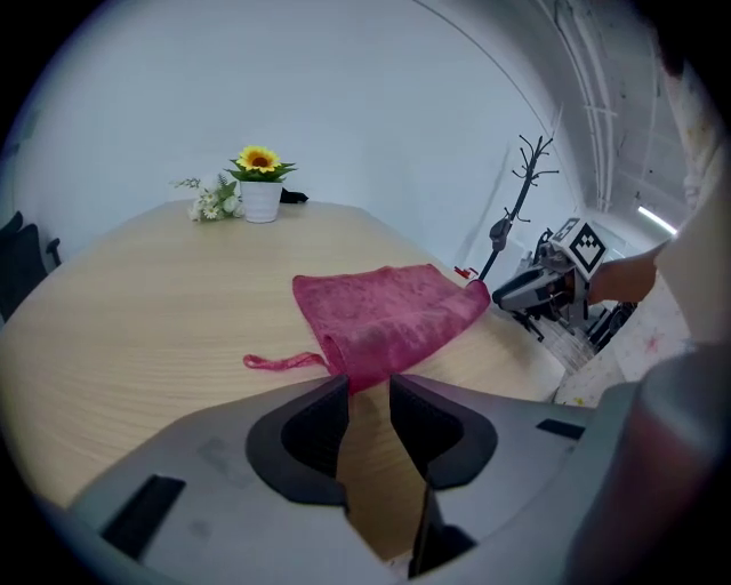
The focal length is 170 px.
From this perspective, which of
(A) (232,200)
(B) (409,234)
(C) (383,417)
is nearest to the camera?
(C) (383,417)

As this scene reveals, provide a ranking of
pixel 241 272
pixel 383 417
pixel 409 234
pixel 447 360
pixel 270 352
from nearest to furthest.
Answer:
pixel 383 417
pixel 270 352
pixel 447 360
pixel 241 272
pixel 409 234

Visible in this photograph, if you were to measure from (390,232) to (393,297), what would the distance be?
41.5cm

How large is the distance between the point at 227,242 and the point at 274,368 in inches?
10.80

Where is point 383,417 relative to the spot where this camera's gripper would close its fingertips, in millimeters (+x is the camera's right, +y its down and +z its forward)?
(1, 30, -11)

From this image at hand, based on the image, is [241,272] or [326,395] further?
[241,272]

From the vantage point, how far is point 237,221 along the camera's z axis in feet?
1.155

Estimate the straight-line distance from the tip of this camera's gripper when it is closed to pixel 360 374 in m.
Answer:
0.014

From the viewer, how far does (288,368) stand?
0.373ft

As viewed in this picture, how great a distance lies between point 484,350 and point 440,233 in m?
1.230

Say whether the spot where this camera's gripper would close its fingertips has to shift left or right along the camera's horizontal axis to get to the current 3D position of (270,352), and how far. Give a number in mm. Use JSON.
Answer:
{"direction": "left", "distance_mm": 85}

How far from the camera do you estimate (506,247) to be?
140.9cm

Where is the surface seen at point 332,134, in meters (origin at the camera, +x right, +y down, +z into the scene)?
(-0.168, -0.735, 0.632)

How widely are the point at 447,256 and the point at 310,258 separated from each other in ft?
4.522

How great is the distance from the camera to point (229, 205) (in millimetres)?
335

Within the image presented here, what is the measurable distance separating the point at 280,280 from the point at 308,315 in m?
0.075

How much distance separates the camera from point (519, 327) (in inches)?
9.38

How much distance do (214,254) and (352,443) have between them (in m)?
0.305

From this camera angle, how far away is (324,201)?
32.23 inches

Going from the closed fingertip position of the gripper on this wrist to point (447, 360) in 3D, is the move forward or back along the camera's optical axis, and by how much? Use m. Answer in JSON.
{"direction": "forward", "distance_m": 0.043}

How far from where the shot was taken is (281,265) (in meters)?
0.230

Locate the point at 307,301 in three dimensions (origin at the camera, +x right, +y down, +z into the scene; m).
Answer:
(-0.065, 0.010, 0.178)

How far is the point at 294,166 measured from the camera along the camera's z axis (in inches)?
26.12

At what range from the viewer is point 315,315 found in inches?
6.23

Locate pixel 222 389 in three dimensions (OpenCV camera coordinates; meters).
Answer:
(-0.097, 0.065, 0.085)

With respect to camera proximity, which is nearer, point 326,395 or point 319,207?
point 326,395

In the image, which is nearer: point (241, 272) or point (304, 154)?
point (241, 272)
